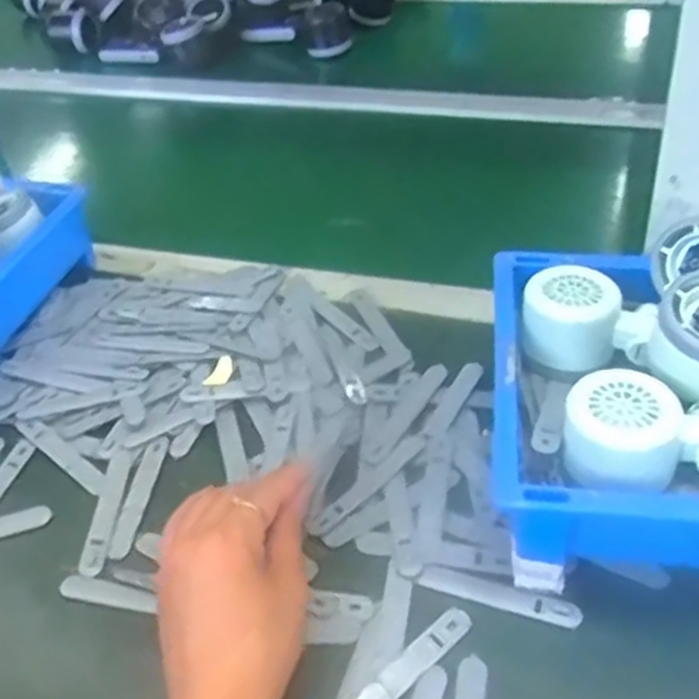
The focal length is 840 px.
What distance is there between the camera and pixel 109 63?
41.46 inches

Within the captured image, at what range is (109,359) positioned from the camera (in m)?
0.626

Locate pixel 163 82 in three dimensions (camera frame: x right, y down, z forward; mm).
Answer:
(-232, -333, 1014)

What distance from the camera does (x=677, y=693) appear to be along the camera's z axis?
1.467 ft

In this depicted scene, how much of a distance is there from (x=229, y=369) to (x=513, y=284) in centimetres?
21.1

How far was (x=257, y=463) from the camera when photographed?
0.556 metres

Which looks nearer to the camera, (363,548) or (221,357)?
(363,548)

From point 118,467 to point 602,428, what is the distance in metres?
0.313

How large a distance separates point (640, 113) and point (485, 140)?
17.3 cm

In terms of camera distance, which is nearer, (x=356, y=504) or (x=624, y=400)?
(x=624, y=400)

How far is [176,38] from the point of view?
3.281 feet

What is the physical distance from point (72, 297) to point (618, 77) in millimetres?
910

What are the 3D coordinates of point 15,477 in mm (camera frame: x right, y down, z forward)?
(-227, 87, 564)

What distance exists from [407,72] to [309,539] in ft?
3.330

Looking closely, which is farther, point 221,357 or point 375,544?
point 221,357

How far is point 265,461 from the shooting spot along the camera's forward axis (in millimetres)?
556

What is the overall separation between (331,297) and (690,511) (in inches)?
13.05

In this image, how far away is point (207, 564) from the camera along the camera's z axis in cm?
41.6

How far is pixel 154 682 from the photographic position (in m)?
0.455

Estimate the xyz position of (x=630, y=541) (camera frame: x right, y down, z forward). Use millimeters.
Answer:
(141, 96, 443)

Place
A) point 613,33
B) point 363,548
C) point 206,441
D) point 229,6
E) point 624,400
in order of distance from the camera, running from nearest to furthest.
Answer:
point 624,400 → point 363,548 → point 206,441 → point 229,6 → point 613,33

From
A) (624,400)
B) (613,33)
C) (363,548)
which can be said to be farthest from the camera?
(613,33)

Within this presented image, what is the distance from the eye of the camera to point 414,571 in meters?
0.494
